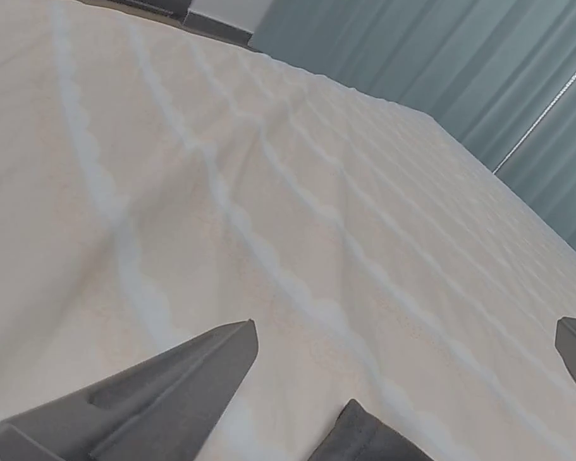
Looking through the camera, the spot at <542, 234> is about 64.3 cm away.
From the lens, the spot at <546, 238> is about 63.6 cm away.
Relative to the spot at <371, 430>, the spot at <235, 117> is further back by 16.3 cm.
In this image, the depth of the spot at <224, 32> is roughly 172.7 cm.
